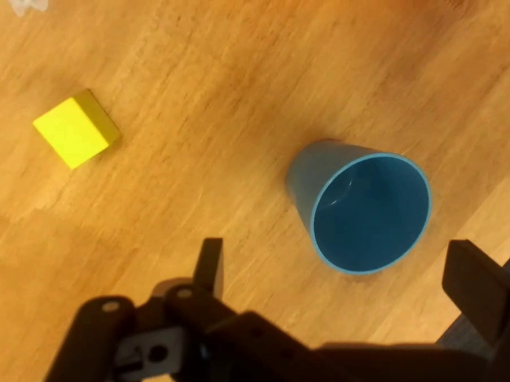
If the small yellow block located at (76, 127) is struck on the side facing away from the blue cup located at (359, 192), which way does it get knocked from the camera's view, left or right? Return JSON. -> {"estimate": "right"}
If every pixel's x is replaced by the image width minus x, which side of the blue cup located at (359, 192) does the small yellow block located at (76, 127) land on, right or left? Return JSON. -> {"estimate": "right"}
